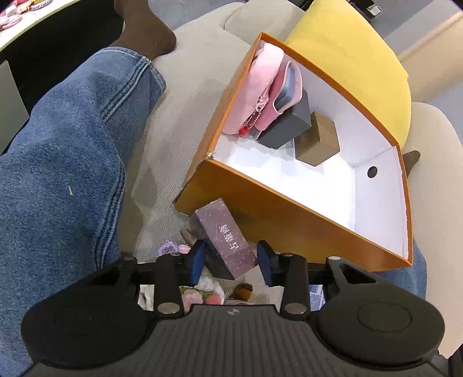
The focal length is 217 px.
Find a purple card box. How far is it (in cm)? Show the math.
Position in the image: (224, 235)
Edge pixels: (200, 207), (240, 276)
Apparent span = √((240 - 200)² + (276 - 207)²) = 80 px
Physical span ≈ 5.1 cm
Distance from the camera = focal length × physical span / apparent span = 217 × 5.1 / 80 = 13.8 cm
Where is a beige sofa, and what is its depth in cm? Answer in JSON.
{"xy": [184, 95], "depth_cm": 29.2}
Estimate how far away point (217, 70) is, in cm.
34.3
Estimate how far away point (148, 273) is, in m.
0.087
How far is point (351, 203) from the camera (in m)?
0.349
